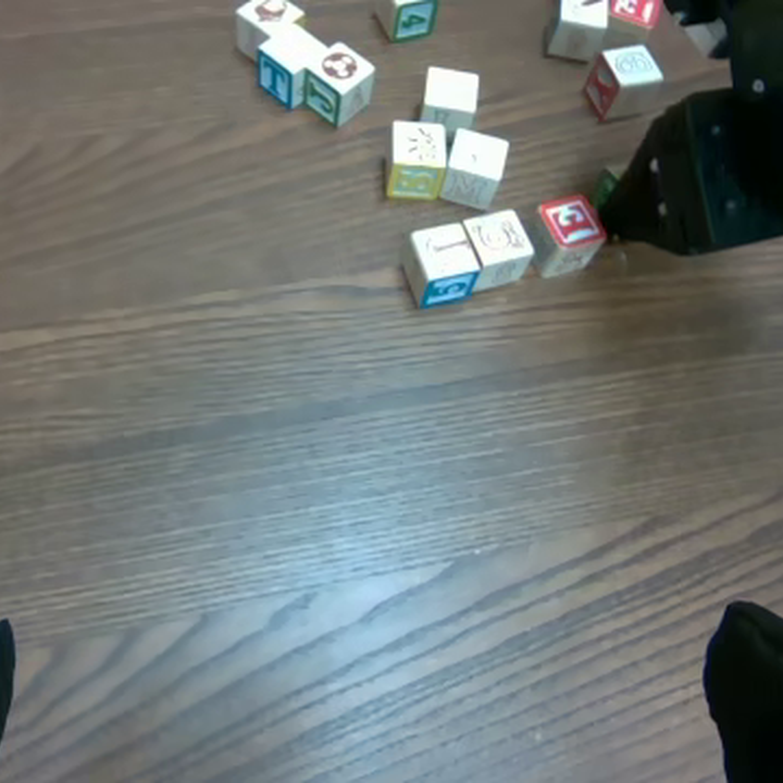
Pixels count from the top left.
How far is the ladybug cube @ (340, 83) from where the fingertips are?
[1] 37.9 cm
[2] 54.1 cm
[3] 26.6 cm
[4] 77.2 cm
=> [1] 37.9 cm
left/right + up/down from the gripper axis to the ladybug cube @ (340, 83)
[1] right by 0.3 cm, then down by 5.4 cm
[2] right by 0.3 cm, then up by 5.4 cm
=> [2] right by 0.3 cm, then up by 5.4 cm
